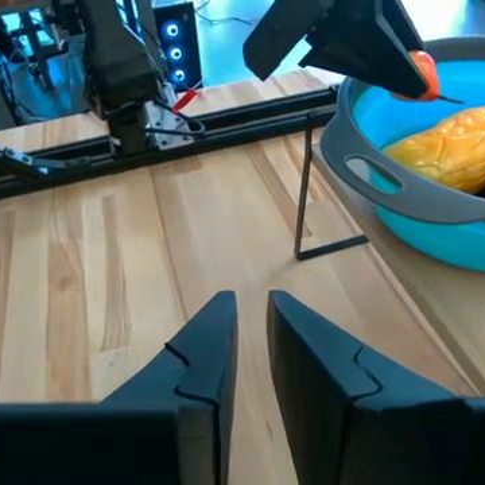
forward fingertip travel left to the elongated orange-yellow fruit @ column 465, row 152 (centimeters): 18.9
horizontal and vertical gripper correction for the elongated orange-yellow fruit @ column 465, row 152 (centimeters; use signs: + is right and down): +14.9, -0.9
